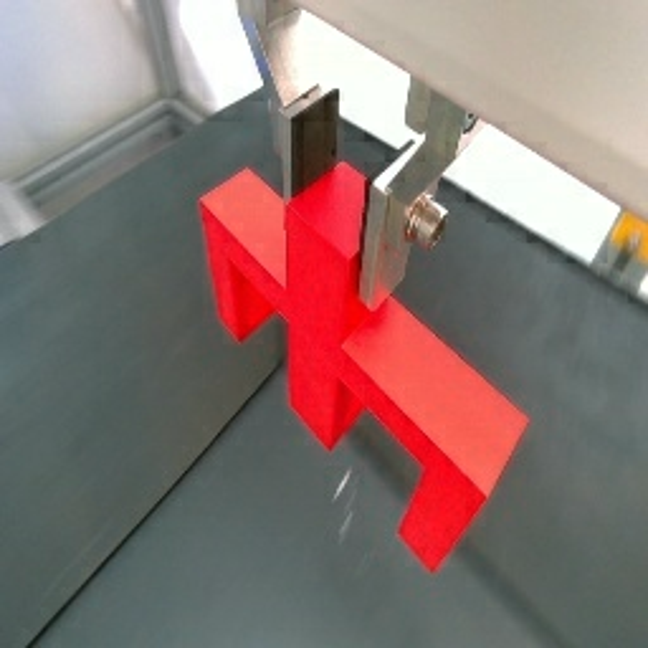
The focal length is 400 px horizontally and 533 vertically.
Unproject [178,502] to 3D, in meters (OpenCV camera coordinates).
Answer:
(-0.133, 0.127, 0.379)

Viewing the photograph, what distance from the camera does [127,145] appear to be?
74.2 centimetres

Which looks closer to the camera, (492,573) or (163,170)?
(492,573)

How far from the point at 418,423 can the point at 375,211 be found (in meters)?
0.06

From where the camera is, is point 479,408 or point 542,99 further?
point 479,408

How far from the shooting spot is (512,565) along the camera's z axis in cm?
32.5

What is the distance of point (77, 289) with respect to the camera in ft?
1.10

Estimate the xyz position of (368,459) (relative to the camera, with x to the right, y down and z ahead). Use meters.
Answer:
(0.052, 0.100, 0.399)

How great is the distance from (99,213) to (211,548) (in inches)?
9.66

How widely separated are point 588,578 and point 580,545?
0.060 feet

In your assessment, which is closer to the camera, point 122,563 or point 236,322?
point 236,322

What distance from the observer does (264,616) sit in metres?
0.33

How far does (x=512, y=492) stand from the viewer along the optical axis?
12.88 inches

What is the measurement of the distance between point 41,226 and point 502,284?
15.34 inches

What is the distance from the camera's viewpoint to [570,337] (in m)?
0.32

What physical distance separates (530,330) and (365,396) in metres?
0.24

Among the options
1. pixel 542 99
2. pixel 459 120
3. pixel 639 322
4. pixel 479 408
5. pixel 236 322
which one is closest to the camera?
pixel 542 99

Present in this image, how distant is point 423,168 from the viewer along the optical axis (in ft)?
0.36

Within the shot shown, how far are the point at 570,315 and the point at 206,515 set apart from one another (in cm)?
34.6

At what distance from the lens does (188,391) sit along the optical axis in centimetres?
38.9

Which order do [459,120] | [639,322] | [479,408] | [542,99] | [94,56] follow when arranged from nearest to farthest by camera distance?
1. [542,99]
2. [459,120]
3. [479,408]
4. [639,322]
5. [94,56]

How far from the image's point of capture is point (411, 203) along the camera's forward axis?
0.371ft

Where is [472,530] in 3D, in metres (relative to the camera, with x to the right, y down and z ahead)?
(0.135, 0.133, 0.342)
